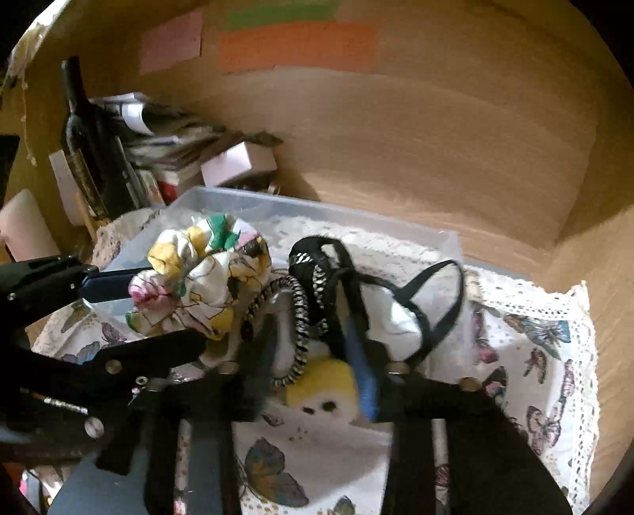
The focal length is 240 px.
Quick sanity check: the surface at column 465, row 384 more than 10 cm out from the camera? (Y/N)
N
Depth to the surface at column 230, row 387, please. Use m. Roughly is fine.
0.07 m
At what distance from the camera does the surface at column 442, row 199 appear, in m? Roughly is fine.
0.27 m
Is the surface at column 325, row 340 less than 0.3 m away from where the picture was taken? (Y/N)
Y
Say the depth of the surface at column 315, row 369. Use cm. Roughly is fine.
13 cm
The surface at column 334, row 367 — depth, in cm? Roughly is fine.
13 cm
